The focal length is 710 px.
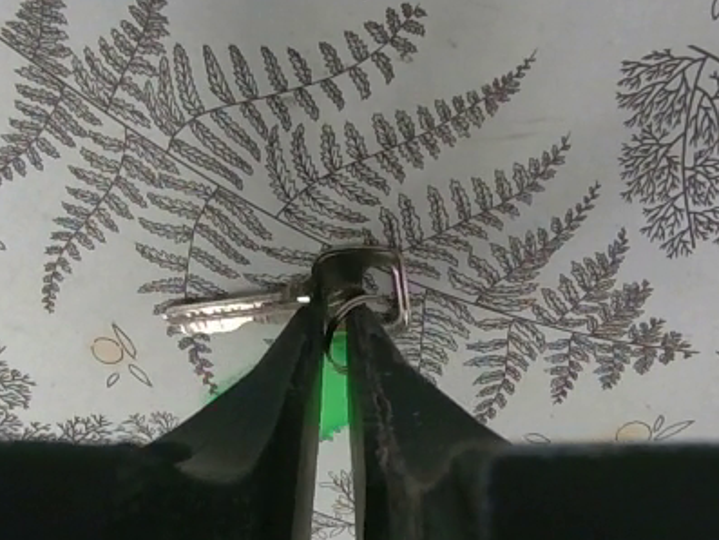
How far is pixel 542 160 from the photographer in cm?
13.8

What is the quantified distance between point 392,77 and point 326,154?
2.0cm

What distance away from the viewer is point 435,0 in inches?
4.74

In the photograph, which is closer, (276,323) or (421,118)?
(421,118)

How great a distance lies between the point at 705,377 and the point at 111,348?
13.9 centimetres

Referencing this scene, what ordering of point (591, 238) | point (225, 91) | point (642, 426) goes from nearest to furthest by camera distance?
point (225, 91)
point (591, 238)
point (642, 426)

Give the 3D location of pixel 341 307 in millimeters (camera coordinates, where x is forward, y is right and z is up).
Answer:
(147, -4, -8)

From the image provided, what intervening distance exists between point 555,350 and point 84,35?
4.68 inches

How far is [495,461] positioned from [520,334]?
130 mm

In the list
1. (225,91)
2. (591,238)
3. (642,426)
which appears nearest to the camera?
(225,91)

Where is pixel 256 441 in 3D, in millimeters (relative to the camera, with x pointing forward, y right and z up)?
(80, -12, -19)

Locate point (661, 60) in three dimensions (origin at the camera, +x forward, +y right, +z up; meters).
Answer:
(0.128, 0.055, 0.038)

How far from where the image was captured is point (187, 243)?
14.5 centimetres

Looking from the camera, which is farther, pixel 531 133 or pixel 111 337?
pixel 111 337

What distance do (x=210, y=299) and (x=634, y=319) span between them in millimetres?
94

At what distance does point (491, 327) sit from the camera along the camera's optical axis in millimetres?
160

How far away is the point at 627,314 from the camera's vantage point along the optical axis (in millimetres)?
160

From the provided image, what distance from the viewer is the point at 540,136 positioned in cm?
13.5

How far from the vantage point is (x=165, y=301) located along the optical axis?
15.3cm

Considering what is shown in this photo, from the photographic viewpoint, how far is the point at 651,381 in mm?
171

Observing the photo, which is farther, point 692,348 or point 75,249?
point 692,348

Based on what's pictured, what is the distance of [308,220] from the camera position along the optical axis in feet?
0.470

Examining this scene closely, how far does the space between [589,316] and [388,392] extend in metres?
0.078
